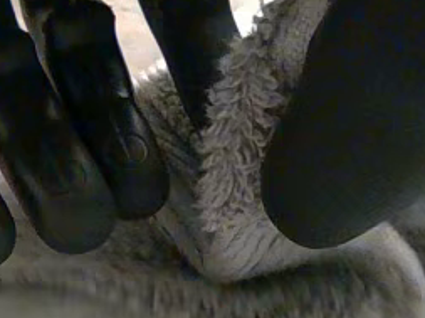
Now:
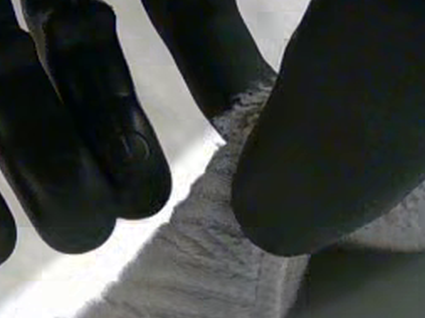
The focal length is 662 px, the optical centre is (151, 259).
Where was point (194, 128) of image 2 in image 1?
hidden
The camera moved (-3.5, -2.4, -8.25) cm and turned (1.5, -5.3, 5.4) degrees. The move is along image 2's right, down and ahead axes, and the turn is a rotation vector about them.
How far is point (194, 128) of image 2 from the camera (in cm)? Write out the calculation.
In image 1: hidden, so can't triangulate
Depth: about 68.8 cm
